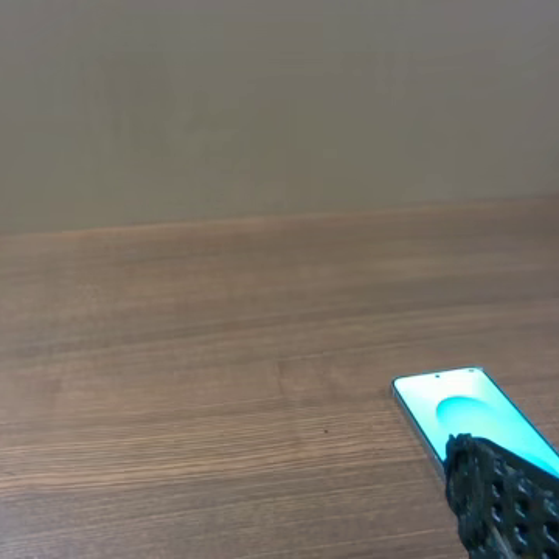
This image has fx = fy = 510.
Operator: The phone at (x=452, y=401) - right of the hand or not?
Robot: Yes.
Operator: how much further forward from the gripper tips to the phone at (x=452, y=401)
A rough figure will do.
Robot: Counting only the direction the gripper points, the phone at (x=452, y=401) is ahead of the jaw tips by 7 inches.
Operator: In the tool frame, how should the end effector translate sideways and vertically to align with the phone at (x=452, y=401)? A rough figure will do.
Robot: Aligning the claw with the phone at (x=452, y=401) in the tool frame takes 6 inches right and 6 inches down.
